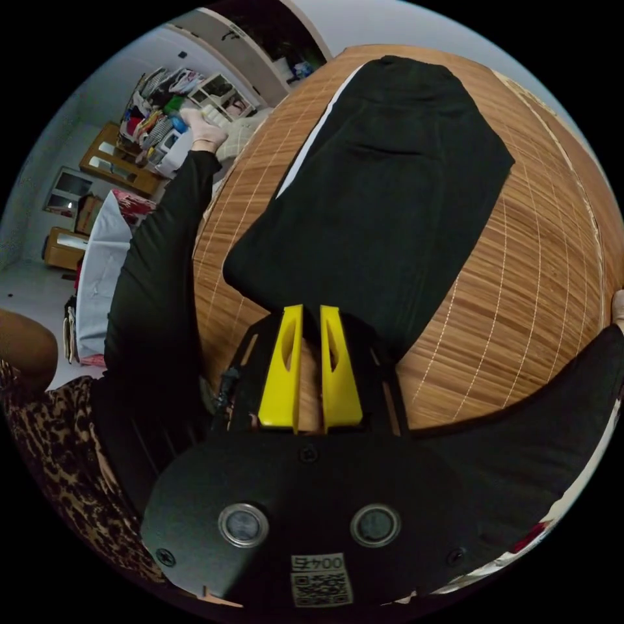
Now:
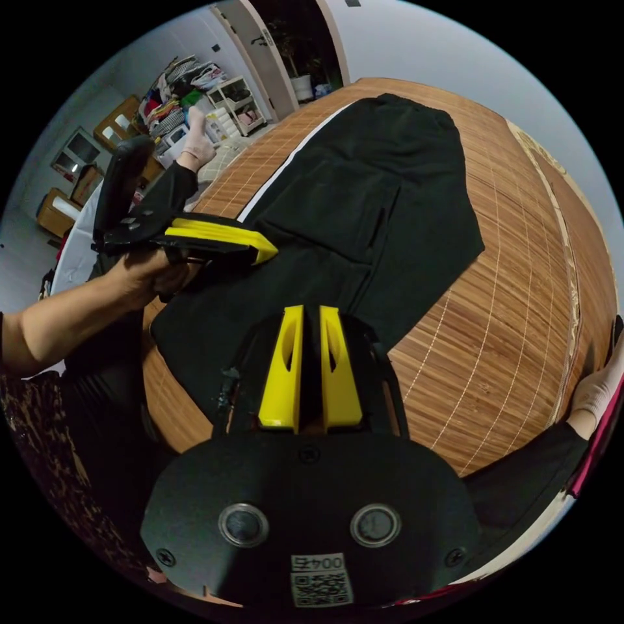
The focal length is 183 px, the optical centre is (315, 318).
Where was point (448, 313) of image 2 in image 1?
[507, 209]
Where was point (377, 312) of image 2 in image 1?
[461, 203]
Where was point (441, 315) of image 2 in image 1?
[503, 210]
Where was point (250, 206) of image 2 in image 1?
[307, 145]
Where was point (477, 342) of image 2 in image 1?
[534, 232]
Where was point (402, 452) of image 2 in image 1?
on the gripper
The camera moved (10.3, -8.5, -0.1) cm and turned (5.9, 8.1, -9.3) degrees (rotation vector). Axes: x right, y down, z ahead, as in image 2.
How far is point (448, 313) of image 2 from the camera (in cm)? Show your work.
In image 1: (507, 209)
Lens distortion: too large to triangulate
Depth by eye ~ 18.6 cm
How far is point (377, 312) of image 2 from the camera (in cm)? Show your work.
In image 1: (461, 203)
Lens distortion: too large to triangulate
Depth by eye ~ 18.9 cm
